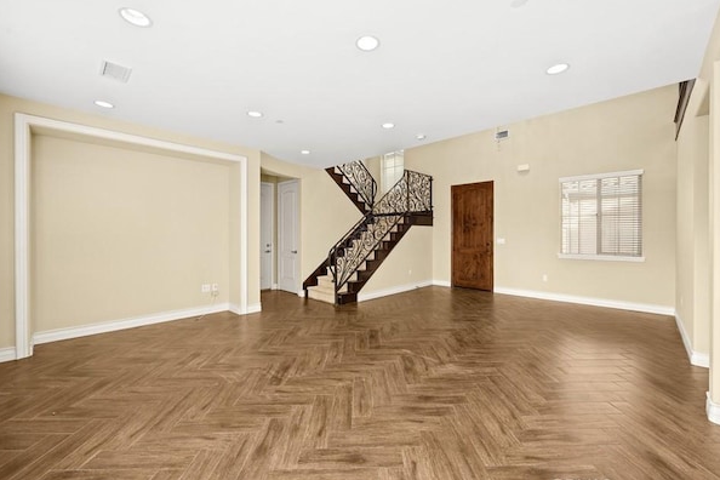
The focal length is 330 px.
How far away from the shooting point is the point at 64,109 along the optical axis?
12.6ft

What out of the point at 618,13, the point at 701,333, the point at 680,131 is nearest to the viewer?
the point at 618,13

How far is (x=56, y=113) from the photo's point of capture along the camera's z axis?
3788 mm

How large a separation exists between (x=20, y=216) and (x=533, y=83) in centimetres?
542

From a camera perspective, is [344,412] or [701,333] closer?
[344,412]

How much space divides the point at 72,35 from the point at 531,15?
319 centimetres

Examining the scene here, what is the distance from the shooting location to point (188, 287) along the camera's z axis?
211 inches

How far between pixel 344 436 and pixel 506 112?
367 centimetres

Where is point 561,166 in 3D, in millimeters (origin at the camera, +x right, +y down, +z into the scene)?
(3975, -1447, 6463)

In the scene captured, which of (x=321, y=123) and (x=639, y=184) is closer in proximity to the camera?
(x=321, y=123)

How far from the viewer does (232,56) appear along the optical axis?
2.65 metres

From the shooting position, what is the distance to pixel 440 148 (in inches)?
337

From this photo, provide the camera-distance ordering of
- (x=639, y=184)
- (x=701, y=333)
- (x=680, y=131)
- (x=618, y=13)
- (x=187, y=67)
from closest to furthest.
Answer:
(x=618, y=13) → (x=187, y=67) → (x=701, y=333) → (x=680, y=131) → (x=639, y=184)

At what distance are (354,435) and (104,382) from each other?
8.07 ft

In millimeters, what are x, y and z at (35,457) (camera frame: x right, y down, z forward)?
(-1990, 1335, 2078)

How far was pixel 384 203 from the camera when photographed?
8.78 meters

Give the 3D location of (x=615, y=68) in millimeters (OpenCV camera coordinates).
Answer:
(2202, -1481, 2821)

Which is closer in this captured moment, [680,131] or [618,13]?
[618,13]

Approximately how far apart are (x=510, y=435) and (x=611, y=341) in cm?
287

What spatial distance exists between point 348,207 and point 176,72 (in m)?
5.44

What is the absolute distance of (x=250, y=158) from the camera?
18.2 ft

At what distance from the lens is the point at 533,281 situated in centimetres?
688

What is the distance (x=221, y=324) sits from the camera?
4973 millimetres
